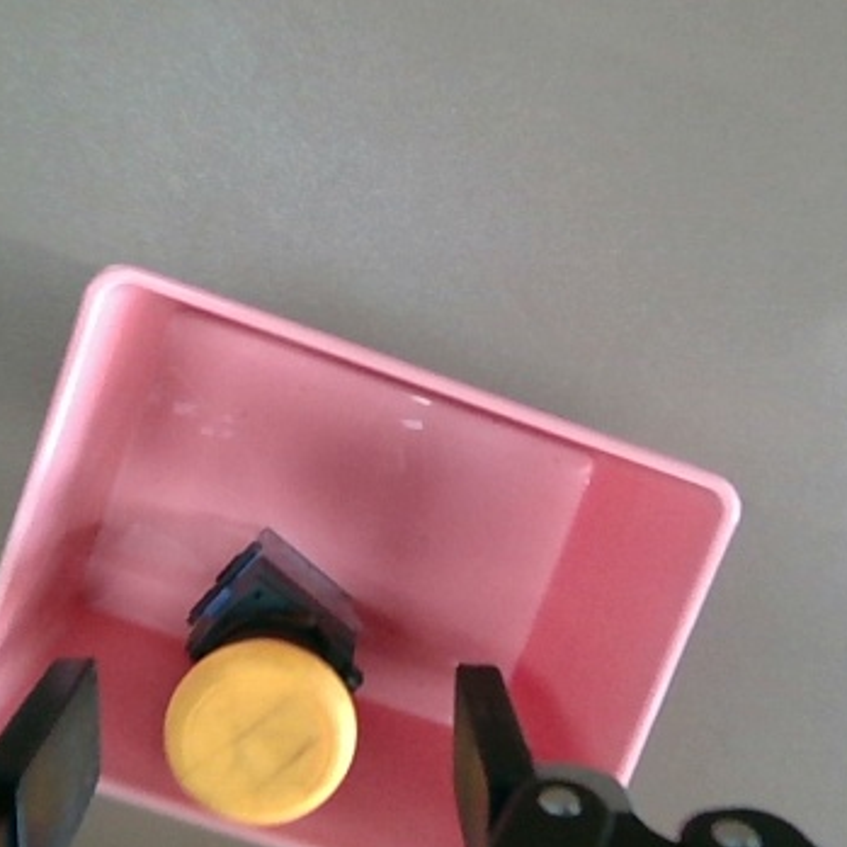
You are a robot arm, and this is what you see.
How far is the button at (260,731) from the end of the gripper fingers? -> 2.9 centimetres.
